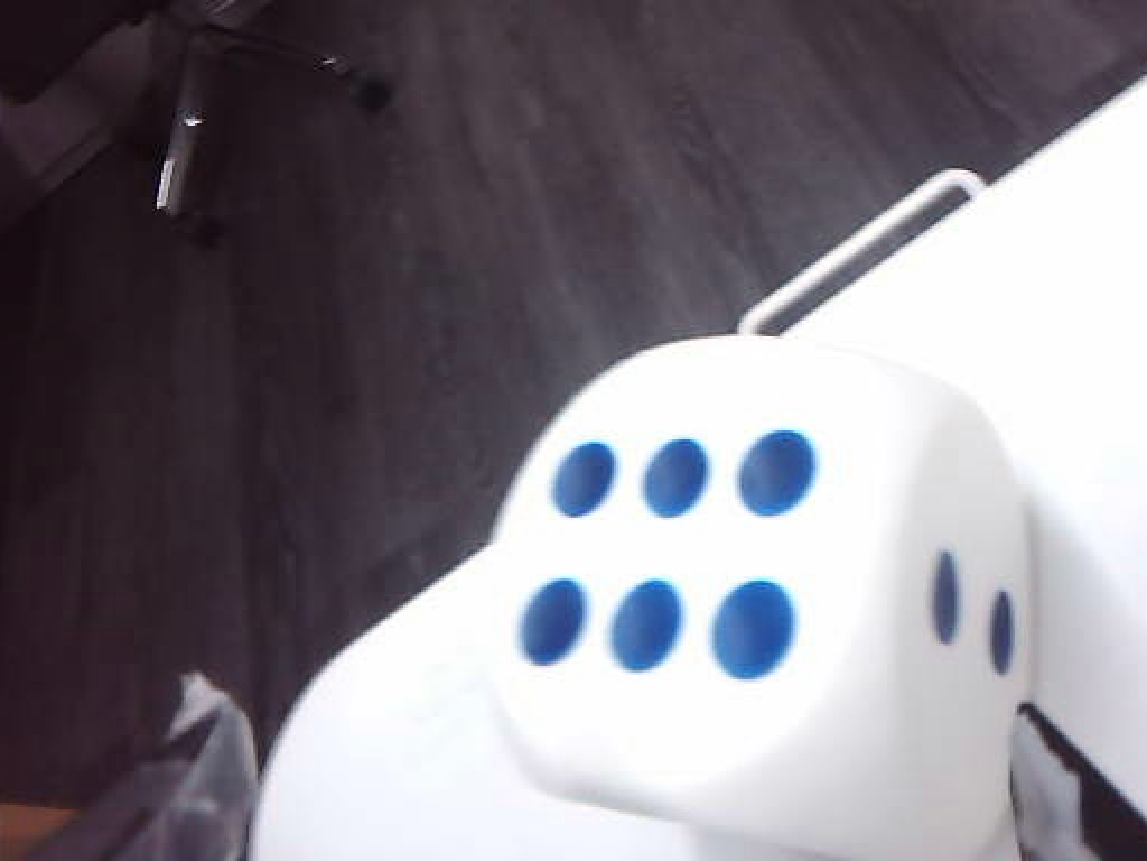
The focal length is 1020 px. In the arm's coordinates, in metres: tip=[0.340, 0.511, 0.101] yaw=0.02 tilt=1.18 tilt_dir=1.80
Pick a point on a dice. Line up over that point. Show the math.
Dice: at (765, 563)
Spot straight below the gripper: (919, 831)
Error right in the picture ~ -0.013 m
Error up in the picture ~ 0.036 m
Picture right, in the arm's axes = (cos(yaw), sin(yaw)) = (cos(0.02), sin(0.02)) = (1.000, 0.020)
Picture up, in the arm's axes = (-sin(yaw), cos(yaw)) = (-0.020, 1.000)
Move = error right * picture right + error up * picture up = -0.013 * (1.000, 0.020) + 0.036 * (-0.020, 1.000) = (-0.014, 0.036) m
Target = tip + move = (0.340, 0.511) + (-0.014, 0.036) = (0.326, 0.547) m
Distance to move = sqrt((-0.014)**2 + 0.036**2) = 0.039 m
Lined up before the move (within 0.02 m)? 0.039 >= 0.02, so no
